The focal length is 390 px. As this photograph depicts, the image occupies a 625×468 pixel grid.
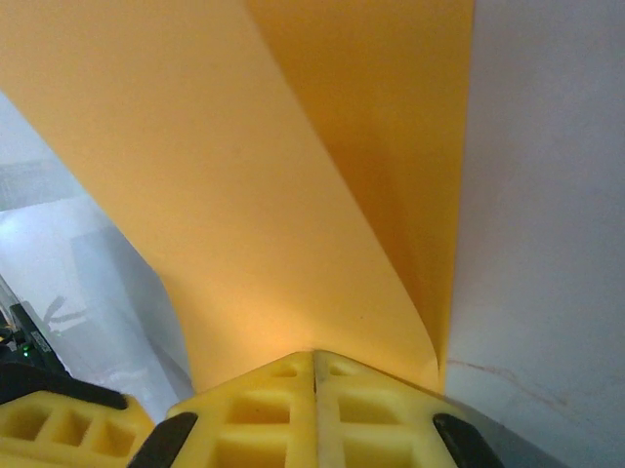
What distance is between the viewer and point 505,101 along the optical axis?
0.162 feet

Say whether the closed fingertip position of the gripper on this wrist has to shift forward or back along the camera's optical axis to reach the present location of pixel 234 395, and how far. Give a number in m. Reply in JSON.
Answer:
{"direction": "back", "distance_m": 0.024}

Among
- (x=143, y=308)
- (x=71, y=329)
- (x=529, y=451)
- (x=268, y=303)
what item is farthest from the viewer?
(x=71, y=329)

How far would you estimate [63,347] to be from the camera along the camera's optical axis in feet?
1.109

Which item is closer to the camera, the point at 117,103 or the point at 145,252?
the point at 117,103

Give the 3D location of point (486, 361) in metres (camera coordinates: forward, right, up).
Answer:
(0.063, 0.029, -0.021)

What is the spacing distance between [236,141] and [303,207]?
0.070 feet

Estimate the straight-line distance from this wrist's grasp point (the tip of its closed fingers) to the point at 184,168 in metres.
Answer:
0.062

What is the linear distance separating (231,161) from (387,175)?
39 millimetres

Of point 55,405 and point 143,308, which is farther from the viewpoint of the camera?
point 143,308

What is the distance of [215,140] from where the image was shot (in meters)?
0.087

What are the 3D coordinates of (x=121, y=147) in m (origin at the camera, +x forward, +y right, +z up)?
(0.118, -0.058, 0.027)

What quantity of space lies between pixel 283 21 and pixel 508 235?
0.164 ft

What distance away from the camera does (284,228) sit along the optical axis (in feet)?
0.272

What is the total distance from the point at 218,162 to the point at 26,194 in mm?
239

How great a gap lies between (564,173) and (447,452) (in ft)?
0.136

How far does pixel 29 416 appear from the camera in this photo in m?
0.112

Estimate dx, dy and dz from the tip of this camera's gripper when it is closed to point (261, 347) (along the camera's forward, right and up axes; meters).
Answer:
(0.012, -0.015, 0.002)

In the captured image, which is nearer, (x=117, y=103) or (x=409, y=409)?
(x=409, y=409)

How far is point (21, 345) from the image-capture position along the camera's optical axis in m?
0.412

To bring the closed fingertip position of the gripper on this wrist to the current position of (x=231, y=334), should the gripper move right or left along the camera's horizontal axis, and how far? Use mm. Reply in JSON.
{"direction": "left", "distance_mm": 25}

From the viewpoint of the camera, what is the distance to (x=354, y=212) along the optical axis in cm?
6.9

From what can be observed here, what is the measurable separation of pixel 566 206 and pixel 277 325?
0.069m

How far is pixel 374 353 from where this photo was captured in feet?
0.255

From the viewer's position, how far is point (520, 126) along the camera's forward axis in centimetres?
4.9

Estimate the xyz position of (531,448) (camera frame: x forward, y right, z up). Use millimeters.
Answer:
(62, 36, -35)

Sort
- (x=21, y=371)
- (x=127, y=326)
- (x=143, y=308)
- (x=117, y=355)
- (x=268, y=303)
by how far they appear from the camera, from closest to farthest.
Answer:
(x=268, y=303)
(x=21, y=371)
(x=143, y=308)
(x=127, y=326)
(x=117, y=355)
